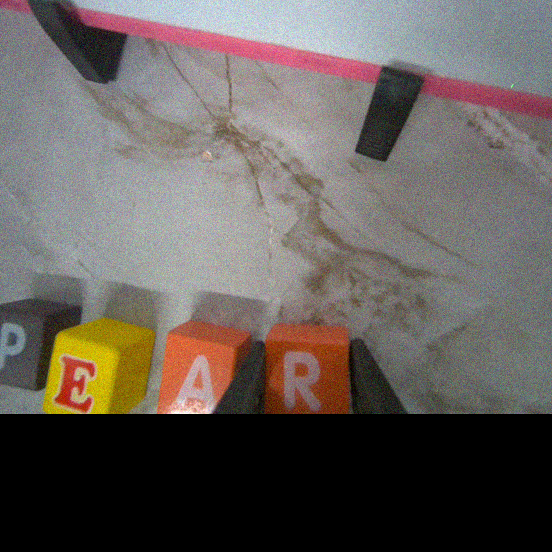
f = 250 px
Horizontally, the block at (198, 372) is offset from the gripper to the left.
